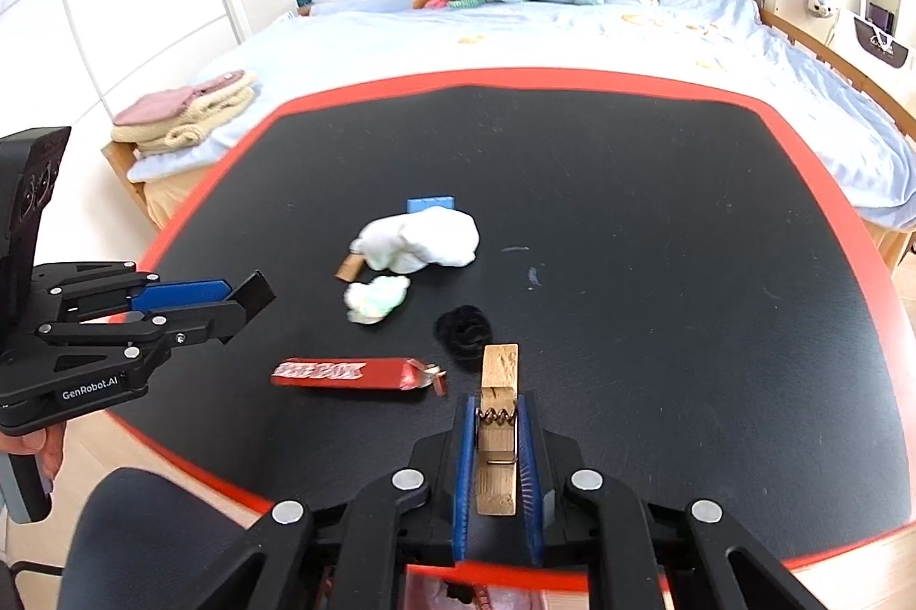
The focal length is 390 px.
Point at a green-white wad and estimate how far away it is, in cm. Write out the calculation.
Pixel: (375, 299)
Edge pixels: (347, 307), (406, 292)
Size in pixels = √((406 − 347)² + (307 − 292)²) = 61 px
True size ≈ 3.5 cm
Distance from the camera = focal length × true size / size in pixels = 390 × 3.5 / 61 = 22.4 cm
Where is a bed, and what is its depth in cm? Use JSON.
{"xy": [556, 39], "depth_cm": 70.4}
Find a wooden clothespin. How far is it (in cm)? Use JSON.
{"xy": [497, 426], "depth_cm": 11.9}
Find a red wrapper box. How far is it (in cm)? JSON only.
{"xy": [350, 373], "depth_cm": 18.7}
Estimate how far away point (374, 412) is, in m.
0.191
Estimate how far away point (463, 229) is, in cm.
22.8
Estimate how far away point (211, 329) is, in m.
0.153
